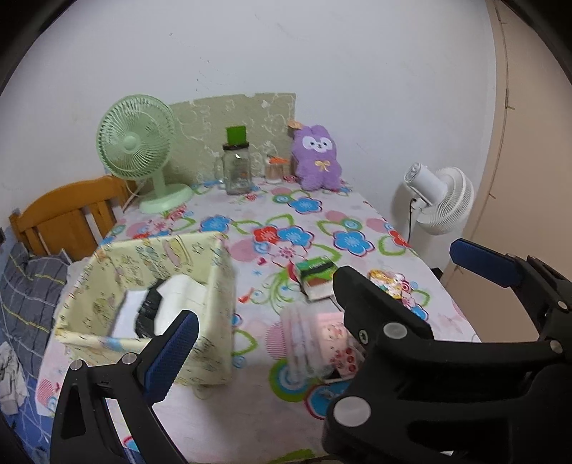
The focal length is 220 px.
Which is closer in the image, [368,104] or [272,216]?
[272,216]

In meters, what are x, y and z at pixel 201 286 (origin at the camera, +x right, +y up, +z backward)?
(-0.110, -0.046, -0.261)

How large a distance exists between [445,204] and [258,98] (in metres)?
0.712

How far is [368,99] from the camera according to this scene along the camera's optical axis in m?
0.588

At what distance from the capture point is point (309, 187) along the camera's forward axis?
1.962ft

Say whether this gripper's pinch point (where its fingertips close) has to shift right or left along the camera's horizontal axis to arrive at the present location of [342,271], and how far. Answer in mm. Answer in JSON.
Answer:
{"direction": "right", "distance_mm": 23}

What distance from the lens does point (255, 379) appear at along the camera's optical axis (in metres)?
0.207

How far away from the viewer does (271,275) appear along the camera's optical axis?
339 mm

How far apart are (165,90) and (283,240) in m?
0.592

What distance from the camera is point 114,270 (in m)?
0.251

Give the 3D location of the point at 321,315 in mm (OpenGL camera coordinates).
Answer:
(43, -85, -270)

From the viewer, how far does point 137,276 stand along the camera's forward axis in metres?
0.265

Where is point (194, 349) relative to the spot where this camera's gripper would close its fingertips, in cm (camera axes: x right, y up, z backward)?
(-6.9, -4.0, -0.9)

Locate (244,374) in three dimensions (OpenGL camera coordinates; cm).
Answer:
(-4.8, -13.8, -21.1)

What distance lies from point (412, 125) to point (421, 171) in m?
0.230

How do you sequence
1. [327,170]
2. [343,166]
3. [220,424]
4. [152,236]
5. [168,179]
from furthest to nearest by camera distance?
[343,166] → [168,179] → [327,170] → [152,236] → [220,424]

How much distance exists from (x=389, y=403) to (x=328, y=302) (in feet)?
0.859

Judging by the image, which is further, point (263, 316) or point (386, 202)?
point (386, 202)

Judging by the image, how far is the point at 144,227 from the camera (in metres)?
0.457

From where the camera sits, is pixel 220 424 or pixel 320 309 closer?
pixel 220 424

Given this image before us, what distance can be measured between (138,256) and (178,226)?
8.78 inches

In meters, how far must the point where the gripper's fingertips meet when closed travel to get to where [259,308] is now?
0.169

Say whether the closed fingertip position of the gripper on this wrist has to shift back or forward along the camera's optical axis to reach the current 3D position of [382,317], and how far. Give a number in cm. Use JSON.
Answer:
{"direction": "back", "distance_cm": 6.2}

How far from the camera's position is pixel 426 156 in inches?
29.48

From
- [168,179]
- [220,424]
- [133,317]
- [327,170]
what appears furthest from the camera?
[168,179]

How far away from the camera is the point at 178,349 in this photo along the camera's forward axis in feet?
0.275

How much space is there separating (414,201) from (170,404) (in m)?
0.863
